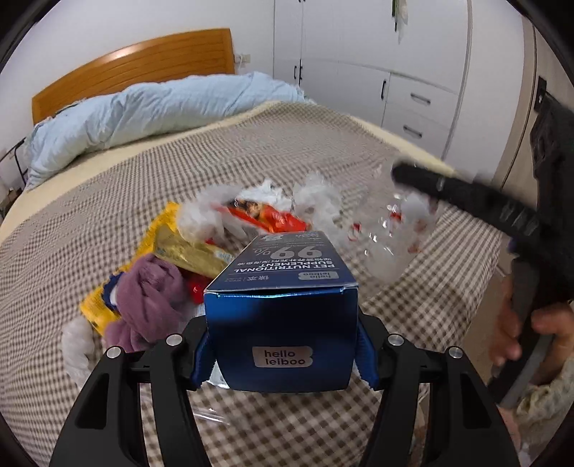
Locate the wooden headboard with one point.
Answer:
(132, 68)

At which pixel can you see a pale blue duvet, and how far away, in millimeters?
(143, 115), 573 millimeters

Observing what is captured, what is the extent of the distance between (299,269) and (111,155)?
894 mm

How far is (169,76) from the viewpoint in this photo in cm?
119.7

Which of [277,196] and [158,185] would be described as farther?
[158,185]

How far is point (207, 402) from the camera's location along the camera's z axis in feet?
0.501

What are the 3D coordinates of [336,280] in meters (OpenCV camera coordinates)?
(0.021, 0.015, 0.086)

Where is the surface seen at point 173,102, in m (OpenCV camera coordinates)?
(-0.391, -0.491, 0.595)

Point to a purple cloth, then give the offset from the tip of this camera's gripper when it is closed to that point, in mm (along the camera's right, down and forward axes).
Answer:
[147,294], offset (-127, 15, 43)

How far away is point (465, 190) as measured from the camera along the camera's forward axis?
93mm

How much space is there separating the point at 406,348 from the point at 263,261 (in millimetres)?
82

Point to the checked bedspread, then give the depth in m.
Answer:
[250, 154], 0.500 m

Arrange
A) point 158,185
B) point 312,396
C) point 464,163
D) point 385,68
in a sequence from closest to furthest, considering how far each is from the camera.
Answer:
point 312,396
point 158,185
point 464,163
point 385,68

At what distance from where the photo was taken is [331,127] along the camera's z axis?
0.669 metres

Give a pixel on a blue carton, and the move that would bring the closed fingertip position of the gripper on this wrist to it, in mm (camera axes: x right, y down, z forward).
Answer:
(283, 316), offset (0, -6, -49)

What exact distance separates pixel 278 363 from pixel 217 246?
0.193 m

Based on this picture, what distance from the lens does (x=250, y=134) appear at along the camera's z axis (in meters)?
0.608

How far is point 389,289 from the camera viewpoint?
252mm

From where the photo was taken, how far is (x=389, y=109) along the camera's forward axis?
3.377 ft

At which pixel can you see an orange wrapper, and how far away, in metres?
(276, 215), 0.291 metres

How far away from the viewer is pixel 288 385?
0.297 ft

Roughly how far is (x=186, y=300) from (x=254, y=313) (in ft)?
0.555
